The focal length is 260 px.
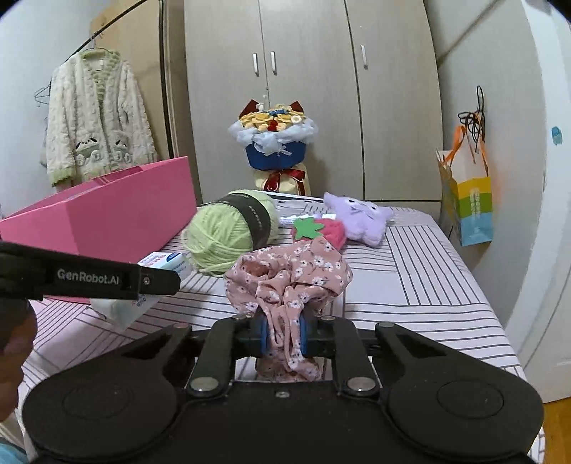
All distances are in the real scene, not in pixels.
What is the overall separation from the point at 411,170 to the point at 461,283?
89.3cm

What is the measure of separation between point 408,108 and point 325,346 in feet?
3.534

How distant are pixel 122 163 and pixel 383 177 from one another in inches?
45.09

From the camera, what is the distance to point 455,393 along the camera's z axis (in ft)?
0.149

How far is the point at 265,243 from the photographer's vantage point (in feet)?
0.985

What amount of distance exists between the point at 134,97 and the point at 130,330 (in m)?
1.263

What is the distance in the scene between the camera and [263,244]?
11.59 inches

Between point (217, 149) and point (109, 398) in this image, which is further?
point (217, 149)

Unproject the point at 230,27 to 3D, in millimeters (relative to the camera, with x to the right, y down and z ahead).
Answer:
(-217, -931, 820)

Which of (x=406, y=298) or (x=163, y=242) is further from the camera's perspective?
(x=163, y=242)

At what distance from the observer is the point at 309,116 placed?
3.111ft

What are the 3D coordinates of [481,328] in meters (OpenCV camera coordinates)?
(0.156, 0.063, 0.158)

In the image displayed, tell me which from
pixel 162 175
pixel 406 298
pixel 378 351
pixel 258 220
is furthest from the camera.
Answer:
pixel 162 175

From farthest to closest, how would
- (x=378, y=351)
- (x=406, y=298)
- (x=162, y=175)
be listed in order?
(x=162, y=175) → (x=406, y=298) → (x=378, y=351)

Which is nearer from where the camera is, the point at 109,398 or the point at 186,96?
the point at 109,398

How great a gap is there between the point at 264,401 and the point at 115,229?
0.270 meters

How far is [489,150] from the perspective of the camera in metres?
0.531

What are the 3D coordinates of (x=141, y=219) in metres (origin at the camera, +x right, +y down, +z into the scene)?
(-0.176, -0.036, 0.300)

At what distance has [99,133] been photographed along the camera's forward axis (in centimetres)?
86.6

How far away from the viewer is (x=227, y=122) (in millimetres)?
1007

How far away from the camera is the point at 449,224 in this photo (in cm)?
95.2

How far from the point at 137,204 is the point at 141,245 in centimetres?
5.1

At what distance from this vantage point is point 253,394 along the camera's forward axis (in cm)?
5.4
